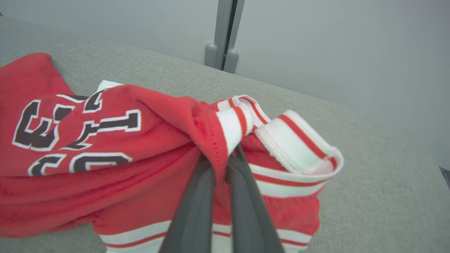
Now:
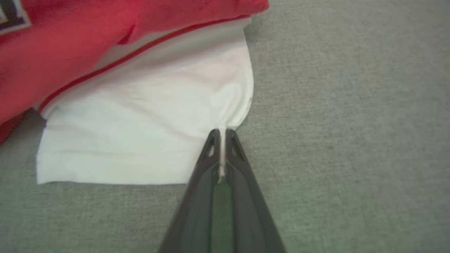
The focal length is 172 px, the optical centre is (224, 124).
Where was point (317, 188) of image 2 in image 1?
out of view
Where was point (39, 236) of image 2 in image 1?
out of view
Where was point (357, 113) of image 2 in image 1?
out of view
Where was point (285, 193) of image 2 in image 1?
out of view
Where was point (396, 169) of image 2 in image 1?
out of view
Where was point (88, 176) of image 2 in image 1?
out of view
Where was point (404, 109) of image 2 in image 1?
out of view
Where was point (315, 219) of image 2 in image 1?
out of view
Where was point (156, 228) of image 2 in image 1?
out of view
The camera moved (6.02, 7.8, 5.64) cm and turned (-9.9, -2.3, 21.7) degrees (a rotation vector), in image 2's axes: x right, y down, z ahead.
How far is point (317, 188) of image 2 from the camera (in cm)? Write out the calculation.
Same point in image 1: out of view, so can't triangulate
Depth by eye ~ 8.6 cm
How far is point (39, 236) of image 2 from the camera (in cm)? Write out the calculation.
Same point in image 1: out of view, so can't triangulate
Depth by eye ~ 8.2 cm
